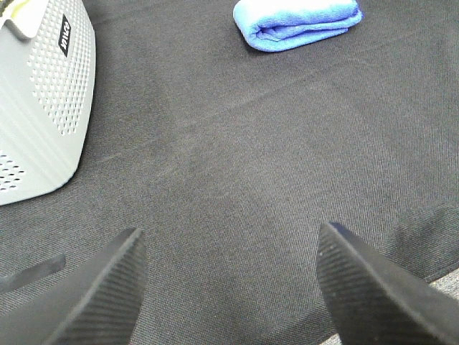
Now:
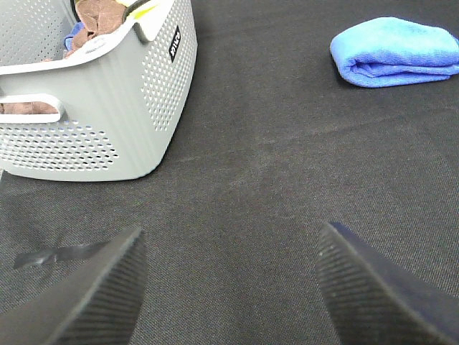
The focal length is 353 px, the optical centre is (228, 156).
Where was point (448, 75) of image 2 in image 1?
[346, 28]
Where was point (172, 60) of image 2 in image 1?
[65, 54]
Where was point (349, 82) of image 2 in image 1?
[257, 49]
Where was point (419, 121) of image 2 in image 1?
[327, 77]
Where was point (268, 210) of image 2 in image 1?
[201, 193]
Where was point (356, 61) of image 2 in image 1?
[260, 27]
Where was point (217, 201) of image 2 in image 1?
[148, 196]
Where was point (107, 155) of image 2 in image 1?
[11, 174]
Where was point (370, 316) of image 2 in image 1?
on the gripper
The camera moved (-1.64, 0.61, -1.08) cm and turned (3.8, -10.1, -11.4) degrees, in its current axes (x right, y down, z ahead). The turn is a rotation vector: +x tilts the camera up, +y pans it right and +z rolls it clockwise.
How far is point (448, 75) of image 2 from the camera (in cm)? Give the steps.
Match in image 1: (346, 28)
Lens distortion: small
Corrected for the turn = (346, 28) rotated by (-3.8, 10.1, 11.4) degrees = (440, 78)
Disparity in x = 440 - 448 = -8 px, too small to triangulate
Depth ≈ 50.8 cm
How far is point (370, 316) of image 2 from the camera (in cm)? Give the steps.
Match in image 1: it moves with the camera, so can't triangulate
Depth ≈ 8.3 cm
